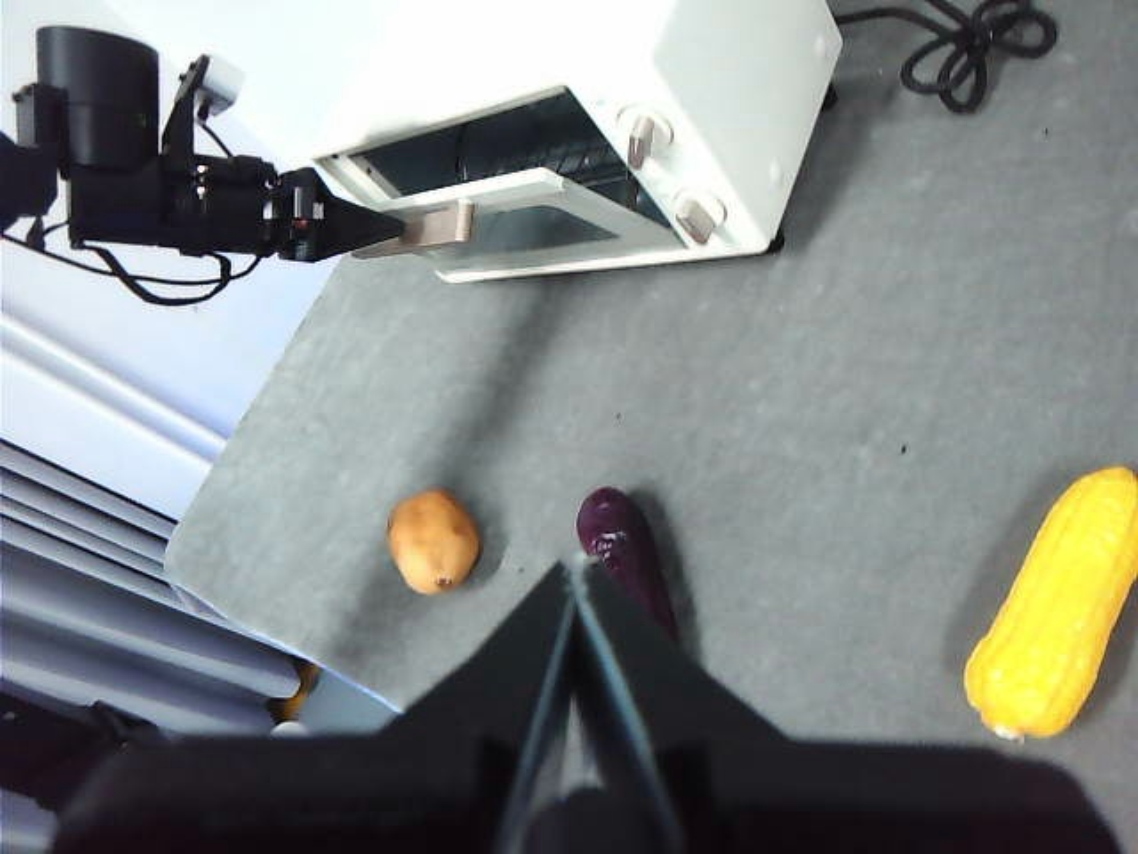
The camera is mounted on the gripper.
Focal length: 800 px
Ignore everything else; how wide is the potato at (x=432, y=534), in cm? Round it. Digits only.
6
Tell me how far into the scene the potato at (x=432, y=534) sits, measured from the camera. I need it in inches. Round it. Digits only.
23
